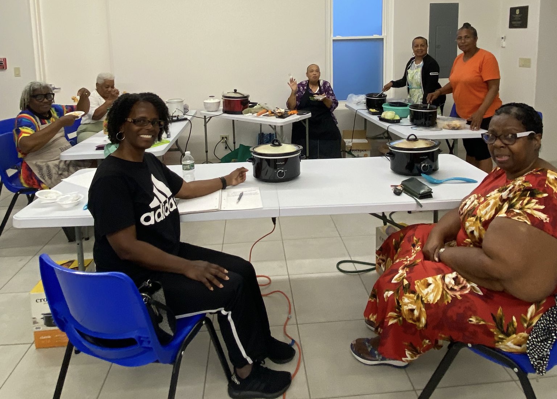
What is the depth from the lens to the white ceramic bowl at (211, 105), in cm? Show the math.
Opposite edges: (203, 104), (220, 104)
Real span parallel to the image plane ≈ 17.7 cm
Apparent span = 220 − 203 = 17 px
Focal length ≈ 500 px
Distance = focal length × real span ÷ apparent span = 500 × 17.7 ÷ 17 = 520.6 cm
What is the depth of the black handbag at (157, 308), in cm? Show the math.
Opposite edges: (146, 281), (170, 341)
Real span parallel to the image plane ≈ 21.0 cm
Apparent span = √((170 − 146)² + (341 − 281)²) = 65 px
Distance = focal length × real span ÷ apparent span = 500 × 21.0 ÷ 65 = 161.5 cm
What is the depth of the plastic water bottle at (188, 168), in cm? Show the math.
Opposite edges: (187, 151), (189, 181)
Real span parallel to the image plane ≈ 15.4 cm
Apparent span = √((189 − 187)² + (181 − 151)²) = 30 px
Distance = focal length × real span ÷ apparent span = 500 × 15.4 ÷ 30 = 256.7 cm
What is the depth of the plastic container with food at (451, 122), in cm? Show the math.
Opposite edges: (436, 121), (465, 125)
Real span parallel to the image plane ≈ 21.4 cm
Apparent span = √((465 − 436)² + (125 − 121)²) = 29 px
Distance = focal length × real span ÷ apparent span = 500 × 21.4 ÷ 29 = 369.0 cm
